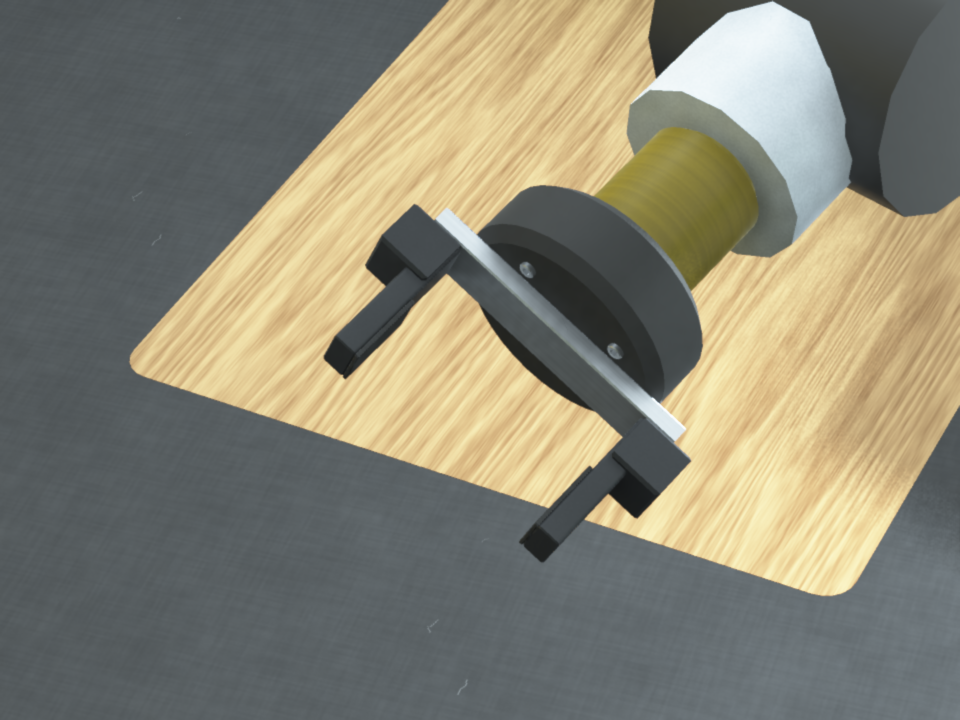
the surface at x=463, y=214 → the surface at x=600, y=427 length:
0.6 feet
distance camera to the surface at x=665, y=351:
2.8 feet
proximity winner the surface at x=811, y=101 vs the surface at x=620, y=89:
the surface at x=811, y=101
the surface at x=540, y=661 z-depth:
4.3 feet
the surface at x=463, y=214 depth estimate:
5.0 feet
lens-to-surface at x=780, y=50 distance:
3.0 feet
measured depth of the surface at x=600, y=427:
4.6 feet
